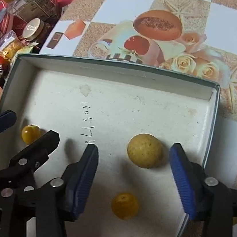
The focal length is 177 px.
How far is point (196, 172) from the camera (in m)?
0.09
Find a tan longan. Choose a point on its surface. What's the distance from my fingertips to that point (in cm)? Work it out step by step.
Where the fingertips would meet: pixel (134, 152), depth ~ 12.9 cm
Tan longan: pixel (145, 150), depth ~ 11.8 cm
Forward = object depth - fingertip depth = 11.8 - 12.9 = -1.1 cm
Right of the fingertips ~ 0.7 cm
Down from the fingertips ~ -0.4 cm
Total distance = sqrt(forward**2 + right**2 + down**2) = sqrt((-1.1)**2 + 0.7**2 + (-0.4)**2) = 1.4 cm
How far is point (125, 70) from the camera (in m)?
0.14
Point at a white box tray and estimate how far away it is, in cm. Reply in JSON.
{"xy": [109, 70], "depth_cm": 14.6}
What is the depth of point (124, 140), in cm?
14.7
